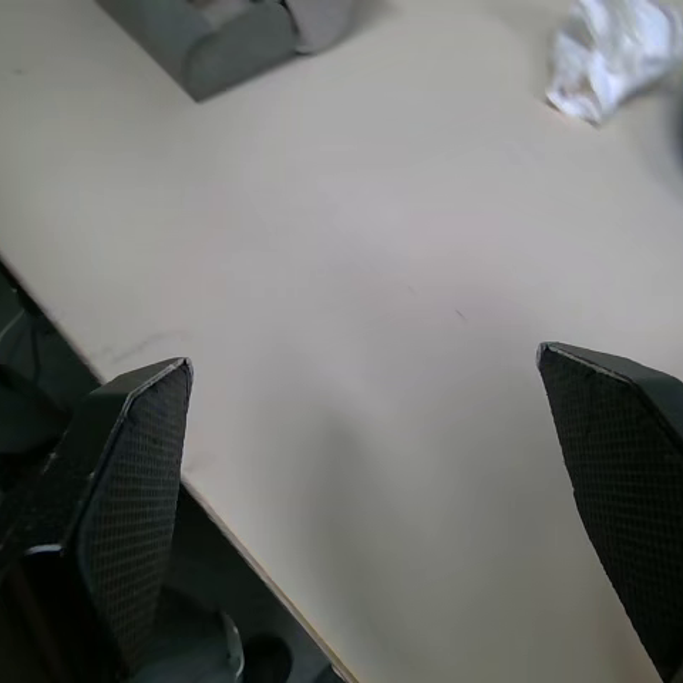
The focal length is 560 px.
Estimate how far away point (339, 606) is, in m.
0.148
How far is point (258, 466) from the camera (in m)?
0.167
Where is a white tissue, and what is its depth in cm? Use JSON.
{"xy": [616, 46], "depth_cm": 23.9}
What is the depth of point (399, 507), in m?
0.159
